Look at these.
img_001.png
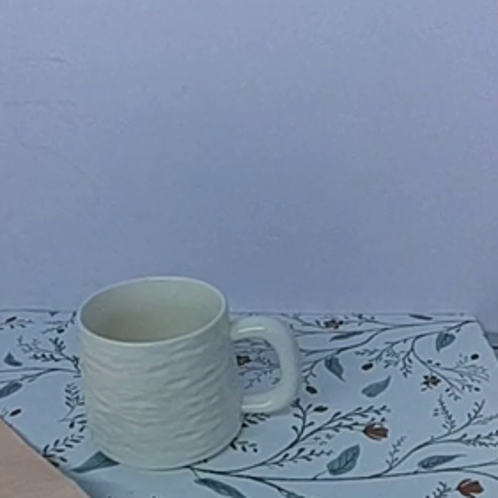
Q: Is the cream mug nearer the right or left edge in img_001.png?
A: left
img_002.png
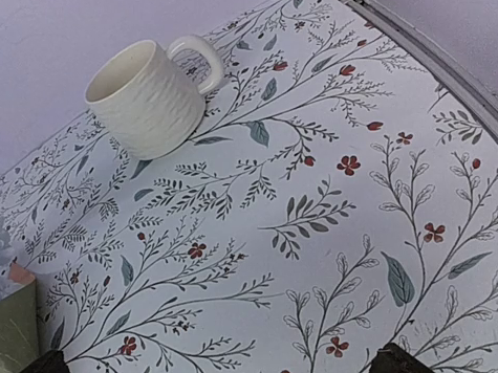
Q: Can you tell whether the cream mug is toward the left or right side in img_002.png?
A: left
